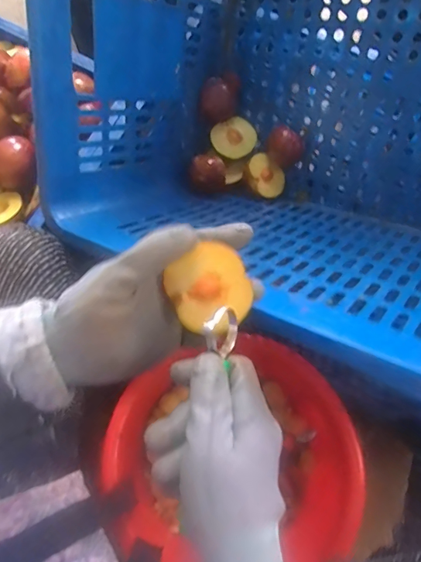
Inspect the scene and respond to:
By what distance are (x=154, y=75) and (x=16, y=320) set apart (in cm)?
35.9

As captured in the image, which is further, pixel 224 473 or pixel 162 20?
pixel 162 20

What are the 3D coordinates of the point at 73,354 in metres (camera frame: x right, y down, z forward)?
(-0.084, 0.045, 0.265)

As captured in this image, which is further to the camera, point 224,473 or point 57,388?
point 57,388

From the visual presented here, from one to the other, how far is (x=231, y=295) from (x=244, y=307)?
0.040 feet

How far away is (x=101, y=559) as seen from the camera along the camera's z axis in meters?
0.382

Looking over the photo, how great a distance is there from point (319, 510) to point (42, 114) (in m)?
0.531

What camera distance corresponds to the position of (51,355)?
262 millimetres

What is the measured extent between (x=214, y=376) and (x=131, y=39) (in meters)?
0.386

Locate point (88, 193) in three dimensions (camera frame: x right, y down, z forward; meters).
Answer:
(-0.132, -0.095, 0.470)

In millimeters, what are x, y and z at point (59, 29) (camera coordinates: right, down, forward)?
(-136, -228, 390)

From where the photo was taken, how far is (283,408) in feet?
1.944

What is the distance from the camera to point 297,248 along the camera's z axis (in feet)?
1.476

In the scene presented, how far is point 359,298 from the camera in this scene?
35.9 centimetres

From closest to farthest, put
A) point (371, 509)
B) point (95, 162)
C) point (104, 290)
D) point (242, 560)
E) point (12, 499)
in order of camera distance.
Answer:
point (242, 560)
point (104, 290)
point (12, 499)
point (95, 162)
point (371, 509)

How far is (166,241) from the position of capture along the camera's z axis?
0.271 m

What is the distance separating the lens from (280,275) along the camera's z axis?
1.263 feet

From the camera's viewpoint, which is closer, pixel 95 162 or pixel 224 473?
pixel 224 473

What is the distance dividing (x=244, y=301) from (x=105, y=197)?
0.263 m

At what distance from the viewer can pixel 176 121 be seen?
60.2cm

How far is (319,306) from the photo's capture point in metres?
0.340

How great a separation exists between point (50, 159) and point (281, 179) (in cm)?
30.9

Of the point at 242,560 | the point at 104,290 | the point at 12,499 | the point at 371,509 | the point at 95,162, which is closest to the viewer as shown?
the point at 242,560
